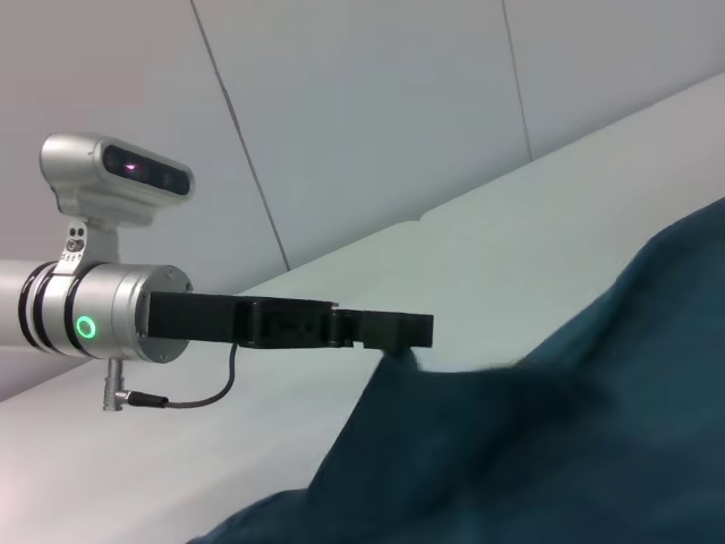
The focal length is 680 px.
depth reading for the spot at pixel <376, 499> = 434 millimeters.
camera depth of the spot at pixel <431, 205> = 944 millimeters.
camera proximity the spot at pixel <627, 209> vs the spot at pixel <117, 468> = The spot at pixel <117, 468>.
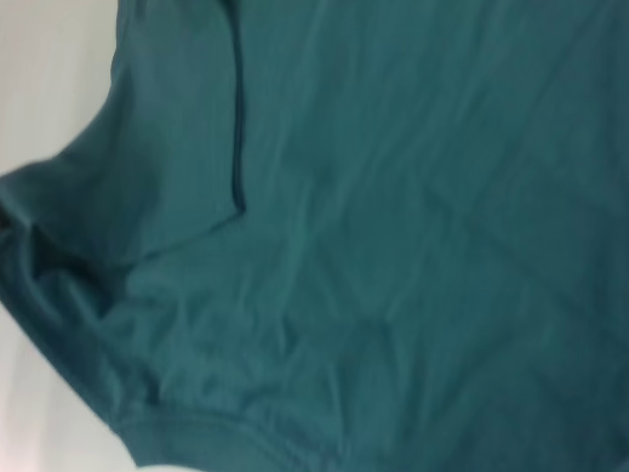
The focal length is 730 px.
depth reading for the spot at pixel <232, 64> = 383 millimeters.
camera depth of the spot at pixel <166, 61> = 436 millimeters.
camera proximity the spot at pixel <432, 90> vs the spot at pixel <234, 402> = The spot at pixel <432, 90>.
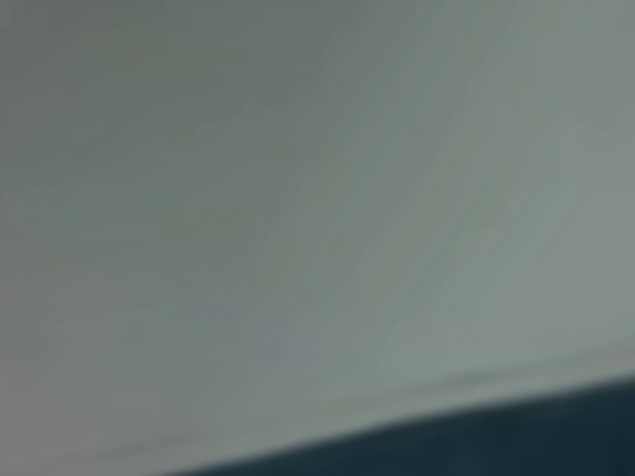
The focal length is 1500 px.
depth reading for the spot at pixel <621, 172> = 479 millimeters.
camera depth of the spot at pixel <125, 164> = 692 millimeters.
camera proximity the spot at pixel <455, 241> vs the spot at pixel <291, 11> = The spot at pixel <455, 241>.
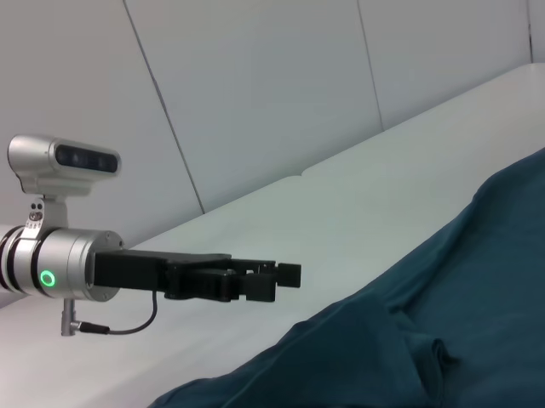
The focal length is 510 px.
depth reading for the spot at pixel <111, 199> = 826 millimeters.
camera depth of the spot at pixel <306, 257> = 632 millimeters.
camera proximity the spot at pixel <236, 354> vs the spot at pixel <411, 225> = The spot at pixel <236, 354>.
